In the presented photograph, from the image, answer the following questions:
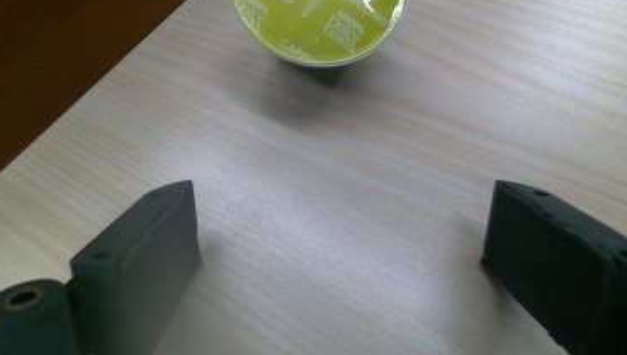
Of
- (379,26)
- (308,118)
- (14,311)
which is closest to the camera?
(14,311)

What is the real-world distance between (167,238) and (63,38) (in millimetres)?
93

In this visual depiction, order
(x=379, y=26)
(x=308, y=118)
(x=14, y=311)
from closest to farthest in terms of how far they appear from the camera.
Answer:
(x=14, y=311) < (x=379, y=26) < (x=308, y=118)

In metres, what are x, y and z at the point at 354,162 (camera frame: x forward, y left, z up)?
(0.117, -0.013, 0.005)

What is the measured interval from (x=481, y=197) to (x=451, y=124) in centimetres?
2.7

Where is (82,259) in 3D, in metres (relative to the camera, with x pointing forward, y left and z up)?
(0.057, 0.036, -0.013)

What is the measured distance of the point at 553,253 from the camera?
0.227 feet

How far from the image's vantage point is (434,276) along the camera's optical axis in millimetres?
100

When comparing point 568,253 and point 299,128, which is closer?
point 568,253

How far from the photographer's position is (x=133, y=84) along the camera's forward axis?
0.13 meters

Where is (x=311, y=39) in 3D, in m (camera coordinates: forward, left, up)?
(0.104, 0.001, 0.039)

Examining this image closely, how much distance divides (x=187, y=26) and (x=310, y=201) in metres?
0.09

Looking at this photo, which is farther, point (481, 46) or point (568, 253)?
point (481, 46)

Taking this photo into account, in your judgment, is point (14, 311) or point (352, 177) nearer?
point (14, 311)

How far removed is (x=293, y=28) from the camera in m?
0.10

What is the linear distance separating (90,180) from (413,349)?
0.11 meters

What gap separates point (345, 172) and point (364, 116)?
0.076 ft

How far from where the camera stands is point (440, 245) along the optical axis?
10.4 centimetres

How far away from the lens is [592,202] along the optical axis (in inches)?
4.35

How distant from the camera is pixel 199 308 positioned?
0.10m

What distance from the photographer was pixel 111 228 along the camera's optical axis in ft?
0.22

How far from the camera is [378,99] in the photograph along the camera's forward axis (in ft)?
0.42

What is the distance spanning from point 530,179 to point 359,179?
0.174ft
